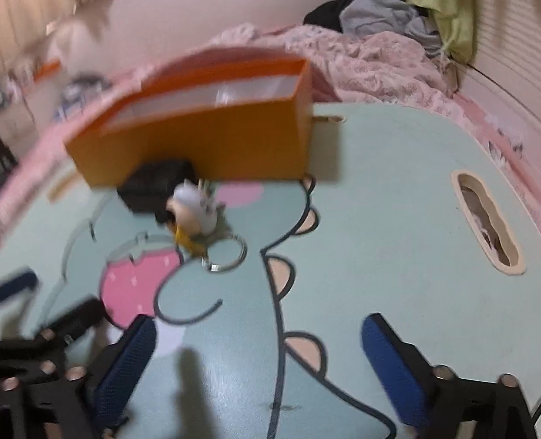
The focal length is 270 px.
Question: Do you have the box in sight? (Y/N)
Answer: Y

